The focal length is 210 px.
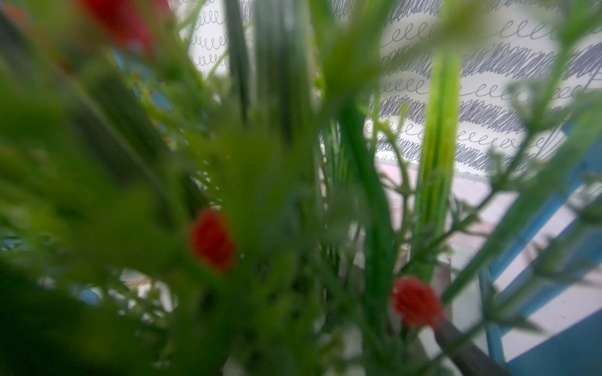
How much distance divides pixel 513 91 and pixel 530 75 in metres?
0.017

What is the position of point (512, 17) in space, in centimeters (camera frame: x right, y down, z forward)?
(20.7, -15.0, 20.2)

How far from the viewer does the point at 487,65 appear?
0.750 ft

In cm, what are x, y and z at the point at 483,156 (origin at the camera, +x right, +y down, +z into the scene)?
(24.6, -3.5, 27.9)

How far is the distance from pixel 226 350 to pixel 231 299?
0.047ft

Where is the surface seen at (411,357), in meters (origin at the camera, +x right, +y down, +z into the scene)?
(0.034, 0.048, 0.062)

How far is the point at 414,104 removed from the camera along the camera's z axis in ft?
0.918

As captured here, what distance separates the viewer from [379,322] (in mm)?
73

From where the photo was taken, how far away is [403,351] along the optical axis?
66 millimetres

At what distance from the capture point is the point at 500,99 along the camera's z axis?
240mm

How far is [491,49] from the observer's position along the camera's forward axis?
0.723 ft

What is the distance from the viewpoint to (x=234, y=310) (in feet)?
0.184

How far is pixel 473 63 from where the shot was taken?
0.763ft

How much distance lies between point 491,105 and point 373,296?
293 millimetres

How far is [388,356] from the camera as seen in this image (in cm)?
6.8
